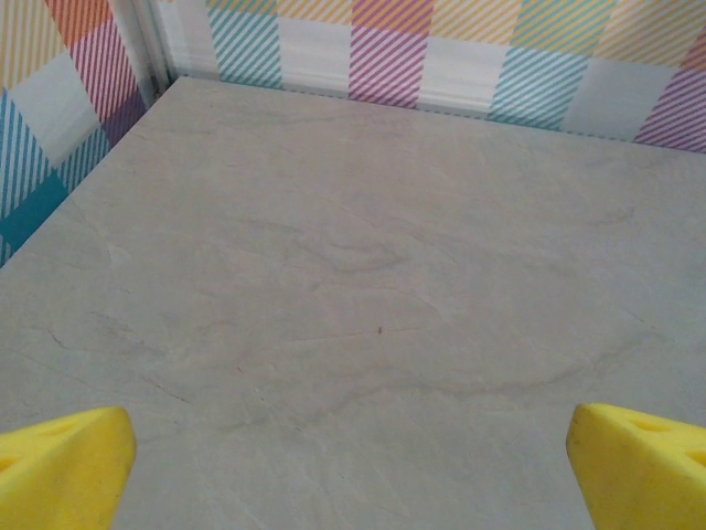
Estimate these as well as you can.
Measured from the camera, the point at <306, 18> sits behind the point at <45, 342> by 18 centimetres.
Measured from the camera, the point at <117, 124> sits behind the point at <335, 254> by 16 centimetres.
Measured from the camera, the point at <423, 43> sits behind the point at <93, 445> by 41 centimetres.
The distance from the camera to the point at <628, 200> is 43 centimetres.
